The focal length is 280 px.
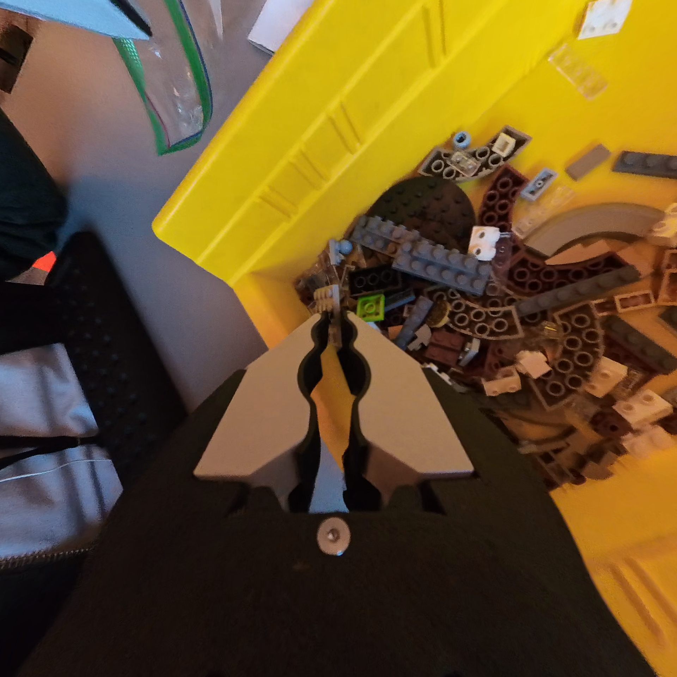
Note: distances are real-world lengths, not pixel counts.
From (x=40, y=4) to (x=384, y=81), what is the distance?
6.21 inches

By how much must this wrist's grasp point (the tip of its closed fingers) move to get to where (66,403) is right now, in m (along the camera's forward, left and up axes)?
(0.127, 0.267, -0.077)

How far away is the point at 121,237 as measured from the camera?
0.293 meters

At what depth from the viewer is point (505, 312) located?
14.2 cm

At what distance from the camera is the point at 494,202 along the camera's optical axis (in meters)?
0.150

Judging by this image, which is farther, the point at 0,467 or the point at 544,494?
the point at 0,467

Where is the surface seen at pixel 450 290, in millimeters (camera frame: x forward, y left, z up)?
(156, -61, 26)

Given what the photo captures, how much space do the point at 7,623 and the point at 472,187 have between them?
16.12 inches

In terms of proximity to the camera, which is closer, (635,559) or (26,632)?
(635,559)

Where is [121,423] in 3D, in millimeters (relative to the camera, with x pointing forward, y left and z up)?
(259, 199, -77)

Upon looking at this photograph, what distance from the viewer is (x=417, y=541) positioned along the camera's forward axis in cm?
4.9

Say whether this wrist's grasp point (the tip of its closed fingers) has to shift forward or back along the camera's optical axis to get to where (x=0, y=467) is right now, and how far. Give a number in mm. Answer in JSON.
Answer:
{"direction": "forward", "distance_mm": 69}

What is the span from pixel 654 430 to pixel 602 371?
0.033m

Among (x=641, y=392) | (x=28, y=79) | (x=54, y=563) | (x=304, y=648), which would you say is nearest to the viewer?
(x=304, y=648)

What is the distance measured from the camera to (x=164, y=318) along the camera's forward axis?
267 millimetres

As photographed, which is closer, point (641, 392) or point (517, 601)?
point (517, 601)

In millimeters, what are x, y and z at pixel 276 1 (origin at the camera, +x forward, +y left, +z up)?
(213, 46, 253)

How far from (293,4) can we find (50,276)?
351 millimetres

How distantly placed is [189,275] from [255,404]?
218mm

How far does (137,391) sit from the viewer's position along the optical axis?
25.3 centimetres

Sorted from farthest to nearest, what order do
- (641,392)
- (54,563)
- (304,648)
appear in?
(54,563) → (641,392) → (304,648)

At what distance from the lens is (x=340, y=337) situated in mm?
149

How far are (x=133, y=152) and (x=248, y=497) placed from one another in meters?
0.366

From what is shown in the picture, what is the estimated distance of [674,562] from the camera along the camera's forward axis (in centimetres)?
9.1

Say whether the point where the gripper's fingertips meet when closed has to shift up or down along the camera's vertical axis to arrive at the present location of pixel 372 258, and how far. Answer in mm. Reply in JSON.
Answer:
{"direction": "up", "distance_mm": 37}

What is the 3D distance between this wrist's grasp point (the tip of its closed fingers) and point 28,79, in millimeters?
560

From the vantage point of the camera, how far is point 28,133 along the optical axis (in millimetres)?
370
